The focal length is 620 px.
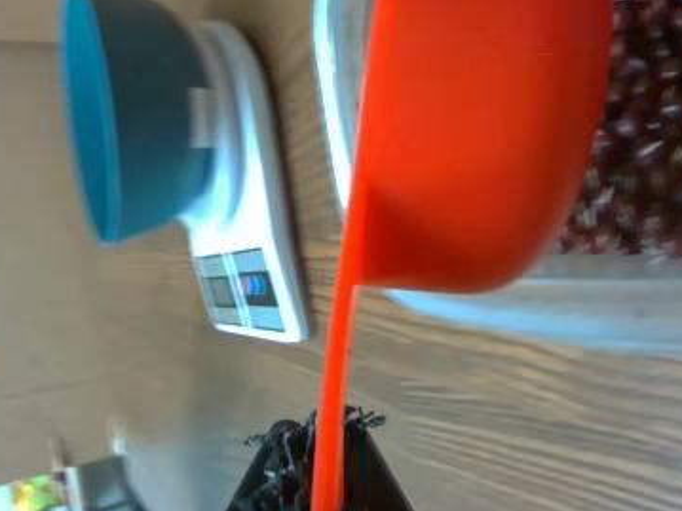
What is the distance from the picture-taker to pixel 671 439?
0.187 m

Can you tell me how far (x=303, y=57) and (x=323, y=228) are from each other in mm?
97

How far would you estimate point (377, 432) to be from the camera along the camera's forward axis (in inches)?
13.21

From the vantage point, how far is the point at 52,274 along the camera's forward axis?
1.103m

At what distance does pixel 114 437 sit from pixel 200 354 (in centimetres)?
67.6

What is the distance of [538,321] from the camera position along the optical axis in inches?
4.96

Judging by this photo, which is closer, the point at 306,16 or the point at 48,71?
the point at 306,16

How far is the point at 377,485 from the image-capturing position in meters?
0.072

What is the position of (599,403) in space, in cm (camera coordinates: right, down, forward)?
(8.6, 4.9, 20.7)

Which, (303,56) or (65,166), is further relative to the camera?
(65,166)

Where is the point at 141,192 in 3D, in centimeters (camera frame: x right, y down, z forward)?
(-11.2, -3.5, 34.5)

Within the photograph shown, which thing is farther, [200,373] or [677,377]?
[200,373]

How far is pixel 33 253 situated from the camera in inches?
42.65

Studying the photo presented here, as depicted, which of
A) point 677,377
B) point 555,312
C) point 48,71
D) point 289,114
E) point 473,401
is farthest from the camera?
point 48,71

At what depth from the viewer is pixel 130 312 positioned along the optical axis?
2.919ft

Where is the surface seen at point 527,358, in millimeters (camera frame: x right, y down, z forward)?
(69, 38, 232)

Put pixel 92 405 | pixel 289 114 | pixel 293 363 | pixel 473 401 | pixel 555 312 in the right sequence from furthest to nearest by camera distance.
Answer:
pixel 92 405 → pixel 293 363 → pixel 289 114 → pixel 473 401 → pixel 555 312

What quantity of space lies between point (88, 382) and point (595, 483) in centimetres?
109.1

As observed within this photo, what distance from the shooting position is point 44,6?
88.0cm

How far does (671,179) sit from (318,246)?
0.245m

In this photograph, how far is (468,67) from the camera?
0.287 ft

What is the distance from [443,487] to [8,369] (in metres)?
1.003

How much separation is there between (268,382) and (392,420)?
16.1 centimetres
